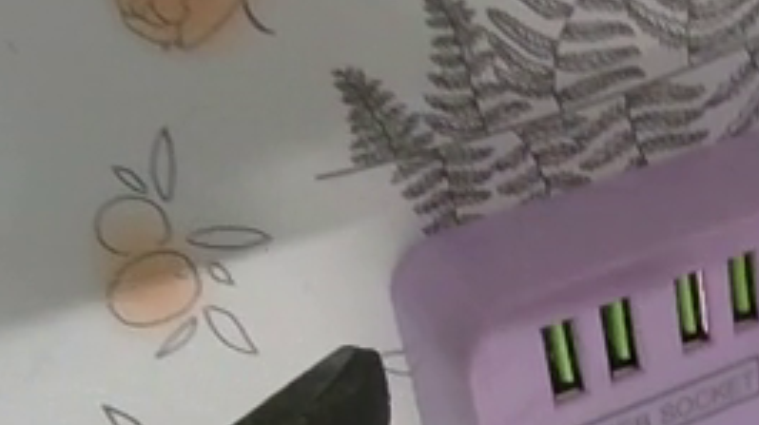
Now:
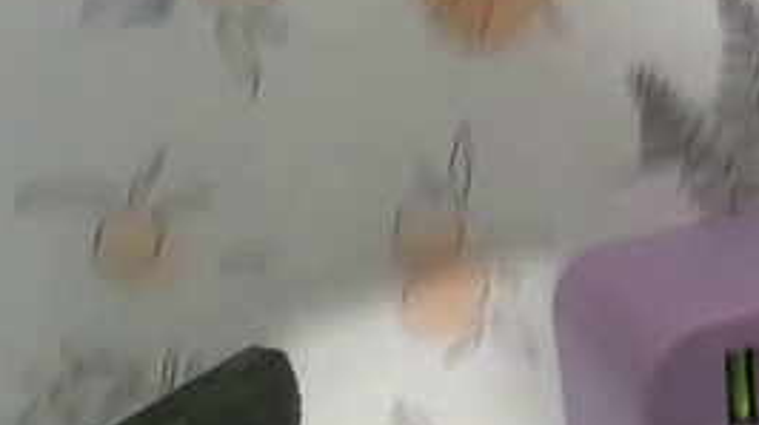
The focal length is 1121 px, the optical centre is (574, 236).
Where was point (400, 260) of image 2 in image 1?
[104, 257]
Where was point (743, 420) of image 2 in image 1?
moved
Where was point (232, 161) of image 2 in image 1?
out of view
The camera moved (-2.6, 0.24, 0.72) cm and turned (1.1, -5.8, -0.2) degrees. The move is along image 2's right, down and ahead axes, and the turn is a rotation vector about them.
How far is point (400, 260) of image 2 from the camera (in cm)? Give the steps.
Match in image 1: (104, 257)
Lens distortion: small
Corrected for the turn = (104, 257) rotated by (-1.1, 5.8, 0.2) degrees = (232, 276)
Shift in x = 232 − 400 = -168 px
Pixels from centre = 232 − 574 = -342 px
Depth = (focal length × move right − pixels from centre × move ahead) ÷ shift = (1121 × (-2.6) − (-342) × 0.72) ÷ (-168) = (-2914.6 − (-246.24)) ÷ (-168) = -2668.36 ÷ (-168) = 15.9 cm
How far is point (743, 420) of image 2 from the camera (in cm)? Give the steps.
Match in image 1: it moved, so can't triangulate
Estimated depth ≈ 14.8 cm
